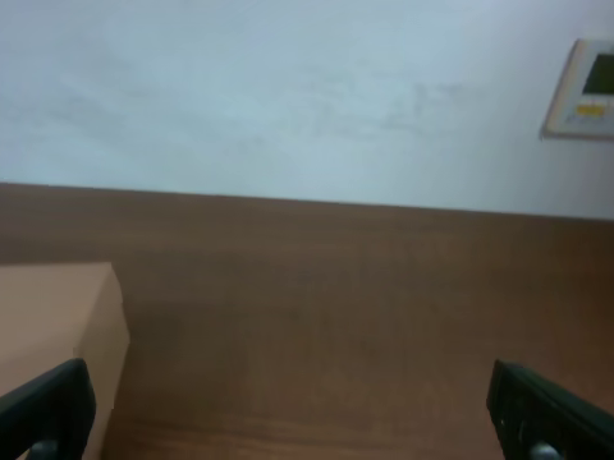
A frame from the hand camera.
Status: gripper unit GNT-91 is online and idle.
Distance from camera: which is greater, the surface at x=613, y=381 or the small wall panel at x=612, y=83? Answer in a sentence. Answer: The small wall panel at x=612, y=83 lies farther out.
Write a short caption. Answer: A mostly bare brown surface beside a pale wall, seen between two dark gripper fingers.
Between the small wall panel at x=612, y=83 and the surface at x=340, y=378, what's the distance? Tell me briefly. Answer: Straight line: 53.9 cm.
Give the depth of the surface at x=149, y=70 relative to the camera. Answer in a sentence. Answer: It's about 57.4 cm away.
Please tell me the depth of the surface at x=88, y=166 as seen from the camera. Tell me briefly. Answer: 65.4 cm or so.
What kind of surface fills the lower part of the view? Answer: It is a flat brown surface that looks like wood.
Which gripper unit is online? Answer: GNT-91
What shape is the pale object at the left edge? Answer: Boxy, with straight edges
